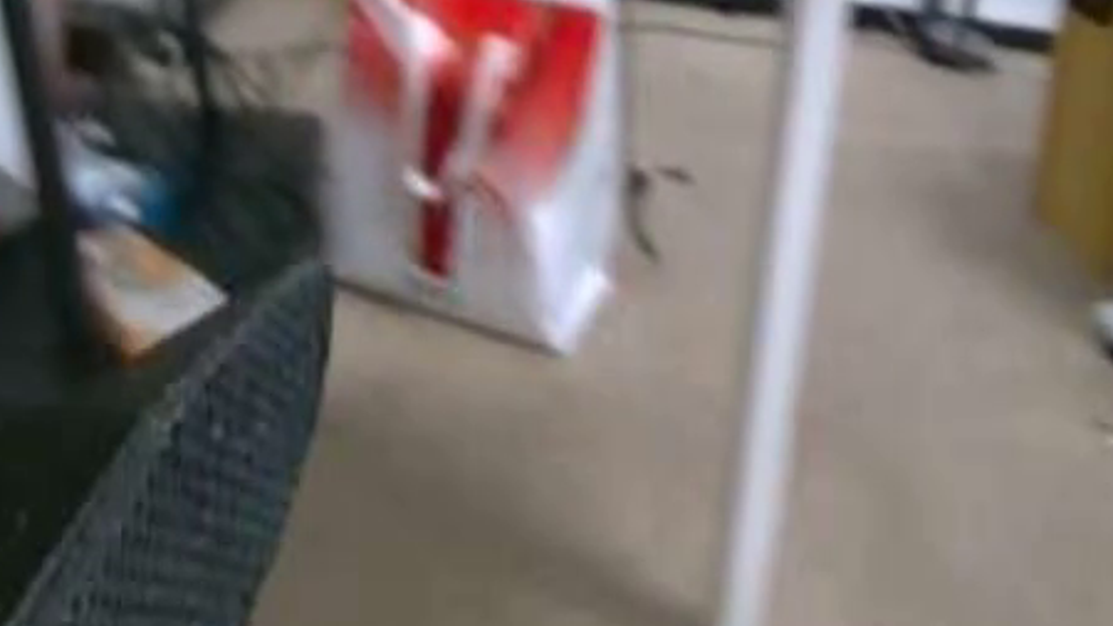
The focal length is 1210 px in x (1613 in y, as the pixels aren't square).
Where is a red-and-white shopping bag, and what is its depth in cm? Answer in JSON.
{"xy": [481, 129], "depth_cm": 124.7}
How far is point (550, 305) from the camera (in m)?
1.30
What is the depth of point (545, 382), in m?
1.25
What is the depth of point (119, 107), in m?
1.43
